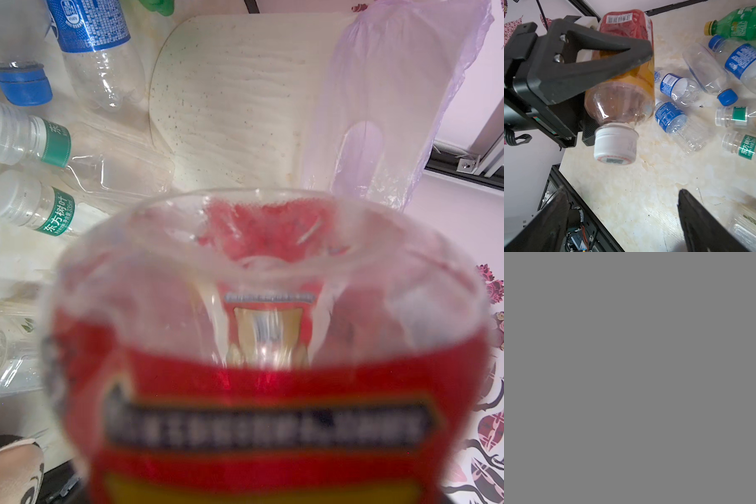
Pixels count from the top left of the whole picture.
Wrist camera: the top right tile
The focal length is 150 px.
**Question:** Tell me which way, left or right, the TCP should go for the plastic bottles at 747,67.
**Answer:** right

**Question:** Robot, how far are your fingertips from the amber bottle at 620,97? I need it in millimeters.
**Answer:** 63 millimeters

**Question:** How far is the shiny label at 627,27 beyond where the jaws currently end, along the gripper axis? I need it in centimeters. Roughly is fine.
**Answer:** 9 centimeters

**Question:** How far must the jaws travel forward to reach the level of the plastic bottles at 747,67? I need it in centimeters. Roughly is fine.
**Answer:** 22 centimeters

